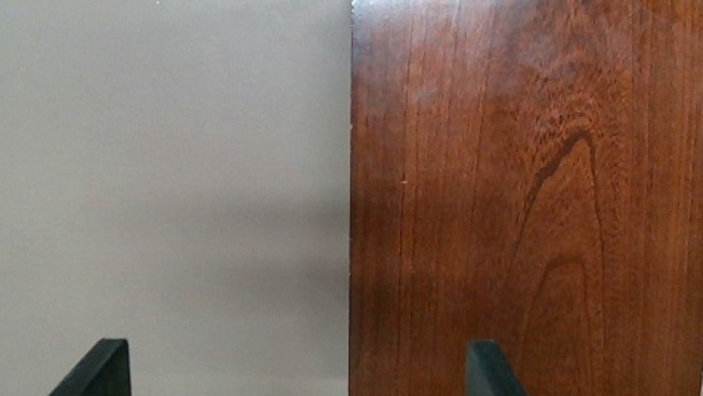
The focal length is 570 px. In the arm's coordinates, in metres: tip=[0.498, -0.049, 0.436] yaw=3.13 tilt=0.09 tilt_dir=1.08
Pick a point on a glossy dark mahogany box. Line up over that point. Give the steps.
Glossy dark mahogany box: pixel (541, 102)
Spot straight below the gripper: (341, 128)
Gap right in the picture ≈ 0.140 m
Gap up in the picture ≈ 0.048 m
Picture right, in the arm's axes = (cos(yaw), sin(yaw)) = (cos(3.13), sin(3.13)) = (-1.000, 0.012)
Picture up, in the arm's axes = (-sin(yaw), cos(yaw)) = (-0.012, -1.000)
Move = gap right × picture right + gap up × picture up = 0.140 × (-1.000, 0.012) + 0.048 × (-0.012, -1.000) = (-0.141, -0.046) m
Target = tip + move = (0.498, -0.049) + (-0.141, -0.046) = (0.357, -0.095) m
Length of the move = √((-0.141)² + (-0.046)²) = 0.148 m
Already lined up (within 0.02 m)? 0.148 ≥ 0.02, so no
